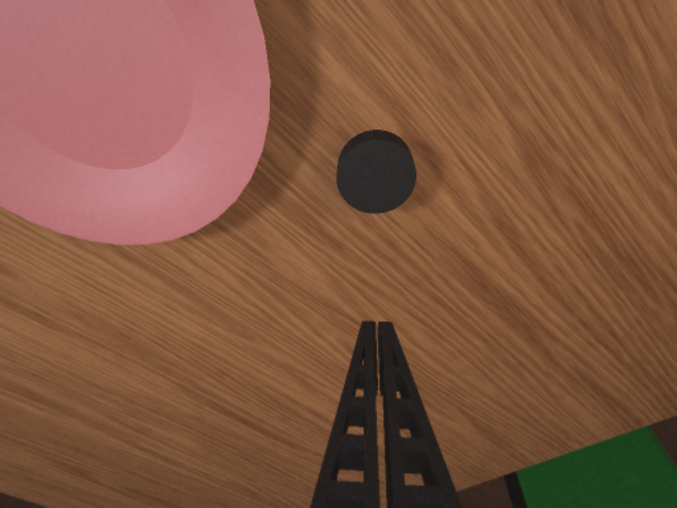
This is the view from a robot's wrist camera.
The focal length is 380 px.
1. Say how far the plate @ (130,114) is from the cap @ (376,172). Tell me briefly.
Somewhere around 160 mm.
2. How much distance separates the camera from the plate @ (130,114)? Answer in a sentence.
That's 239 mm.
3. does the surface at (526,490) sit closer to the lens than the cap @ (376,172) does
Write 1 for yes and 0 for no.
0
4. I'd like the distance from the camera to the surface at (45,175). Tell me briefly.
About 260 mm.
5. Distance of the surface at (509,475) from the lens? Tell me briefly.
Looks like 1985 mm.
6. How far is the surface at (45,175) to the surface at (188,17)? Answer in a sentence.
It's about 151 mm.
7. Estimate the camera's range to the surface at (570,36). Tell me briefly.
Around 208 mm.
8. please estimate depth for the surface at (344,99)
Tell me briefly.
Roughly 232 mm.
